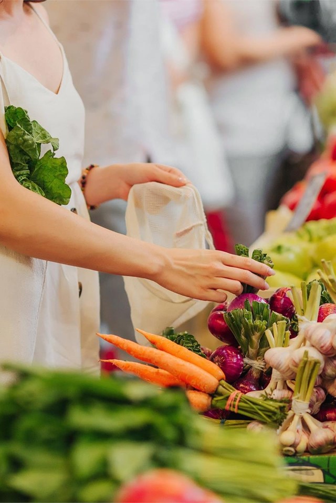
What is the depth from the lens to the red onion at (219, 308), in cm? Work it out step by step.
Edge pixels: (210, 311), (227, 306)
True size across the line of sight ≈ 2.8 cm
Size in pixels = √((227 - 210)² + (311 - 306)²) = 18 px
Focal length ≈ 1230 px
Depth = focal length × true size / size in pixels = 1230 × 2.8 / 18 = 191.3 cm
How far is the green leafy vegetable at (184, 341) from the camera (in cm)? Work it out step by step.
Edge pixels: (162, 333), (206, 355)
True size across the line of sight ≈ 7.6 cm
Size in pixels = √((206 - 162)² + (355 - 333)²) = 49 px
Depth = focal length × true size / size in pixels = 1230 × 7.6 / 49 = 190.8 cm
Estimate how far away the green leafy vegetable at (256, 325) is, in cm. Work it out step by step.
Edge pixels: (224, 313), (268, 348)
True size across the line of sight ≈ 8.4 cm
Size in pixels = √((268 - 224)² + (348 - 313)²) = 56 px
Depth = focal length × true size / size in pixels = 1230 × 8.4 / 56 = 184.5 cm
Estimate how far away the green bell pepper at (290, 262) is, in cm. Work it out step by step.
Edge pixels: (268, 254), (310, 255)
True size across the line of sight ≈ 7.9 cm
Size in pixels = √((310 - 268)² + (255 - 254)²) = 42 px
Depth = focal length × true size / size in pixels = 1230 × 7.9 / 42 = 231.4 cm
